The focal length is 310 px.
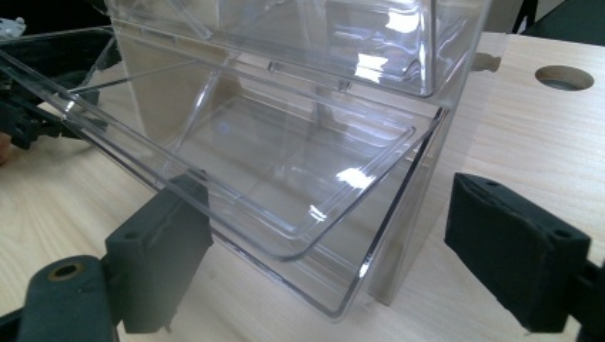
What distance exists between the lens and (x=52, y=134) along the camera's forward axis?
1.023ft

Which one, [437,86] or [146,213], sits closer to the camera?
[146,213]

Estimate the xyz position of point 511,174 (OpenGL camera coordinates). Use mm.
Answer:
(169, -3, -249)

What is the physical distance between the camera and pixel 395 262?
172mm

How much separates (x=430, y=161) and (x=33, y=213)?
13.78 inches

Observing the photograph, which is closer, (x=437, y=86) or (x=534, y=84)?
(x=437, y=86)

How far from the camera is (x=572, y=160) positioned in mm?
250

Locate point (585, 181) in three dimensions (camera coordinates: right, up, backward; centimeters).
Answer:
(21.6, -0.8, -23.5)

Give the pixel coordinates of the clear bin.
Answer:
(286,143)

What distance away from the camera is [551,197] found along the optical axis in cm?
23.0

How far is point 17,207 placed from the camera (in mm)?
300

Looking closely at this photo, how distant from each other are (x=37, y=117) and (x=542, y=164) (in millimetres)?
466

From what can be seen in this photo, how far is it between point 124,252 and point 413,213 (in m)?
0.127

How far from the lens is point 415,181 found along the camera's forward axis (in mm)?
140

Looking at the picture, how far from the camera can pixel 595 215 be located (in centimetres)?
21.5

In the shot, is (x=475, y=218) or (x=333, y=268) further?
(x=333, y=268)

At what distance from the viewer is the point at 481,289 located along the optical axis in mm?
192

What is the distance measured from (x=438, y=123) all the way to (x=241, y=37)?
117 millimetres
